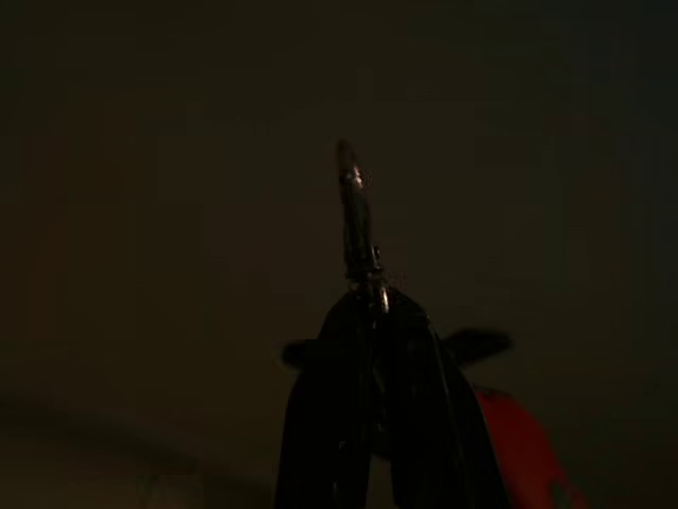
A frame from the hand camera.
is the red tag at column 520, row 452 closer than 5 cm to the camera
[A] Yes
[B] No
[B] No
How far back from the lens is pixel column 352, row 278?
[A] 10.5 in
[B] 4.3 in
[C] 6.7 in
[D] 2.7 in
[B] 4.3 in
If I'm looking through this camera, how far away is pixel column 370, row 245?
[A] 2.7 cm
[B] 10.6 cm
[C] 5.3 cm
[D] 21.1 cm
[B] 10.6 cm
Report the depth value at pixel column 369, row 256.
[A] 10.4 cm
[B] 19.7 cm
[A] 10.4 cm
